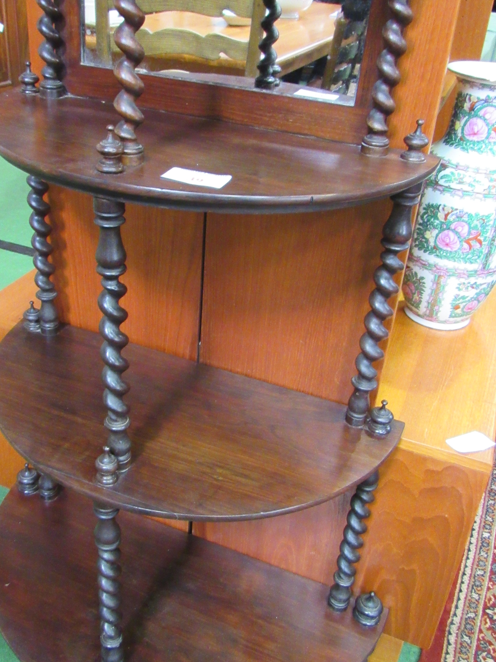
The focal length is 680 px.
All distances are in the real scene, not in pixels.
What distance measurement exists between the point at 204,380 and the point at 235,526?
12.5 inches

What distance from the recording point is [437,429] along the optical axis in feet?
3.62

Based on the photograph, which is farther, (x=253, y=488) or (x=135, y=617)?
(x=135, y=617)

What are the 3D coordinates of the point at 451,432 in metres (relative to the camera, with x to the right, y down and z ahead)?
(0.32, 0.16, 1.10)

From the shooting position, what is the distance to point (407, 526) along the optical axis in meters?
1.13

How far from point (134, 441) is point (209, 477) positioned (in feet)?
0.40

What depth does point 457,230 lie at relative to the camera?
121cm

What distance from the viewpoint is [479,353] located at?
4.31ft

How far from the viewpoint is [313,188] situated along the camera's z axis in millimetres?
696

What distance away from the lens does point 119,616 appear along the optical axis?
3.22ft

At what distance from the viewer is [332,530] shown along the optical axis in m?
1.16

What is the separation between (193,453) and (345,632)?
0.46 meters

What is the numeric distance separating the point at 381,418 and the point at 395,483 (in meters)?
0.16

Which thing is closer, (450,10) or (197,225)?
(450,10)

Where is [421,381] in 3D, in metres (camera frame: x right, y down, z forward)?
(0.30, 0.09, 1.21)

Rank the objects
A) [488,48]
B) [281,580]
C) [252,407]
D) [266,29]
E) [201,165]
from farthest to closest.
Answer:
[488,48] > [281,580] > [252,407] > [266,29] > [201,165]

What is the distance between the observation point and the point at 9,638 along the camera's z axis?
108 cm

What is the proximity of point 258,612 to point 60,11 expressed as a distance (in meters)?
1.00

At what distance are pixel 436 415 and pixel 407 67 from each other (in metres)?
0.56

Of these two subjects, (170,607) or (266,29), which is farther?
(170,607)

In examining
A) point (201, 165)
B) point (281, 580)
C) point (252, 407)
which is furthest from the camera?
point (281, 580)

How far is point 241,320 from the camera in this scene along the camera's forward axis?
3.49ft

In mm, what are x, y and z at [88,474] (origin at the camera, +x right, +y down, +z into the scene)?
(-206, 185, 864)
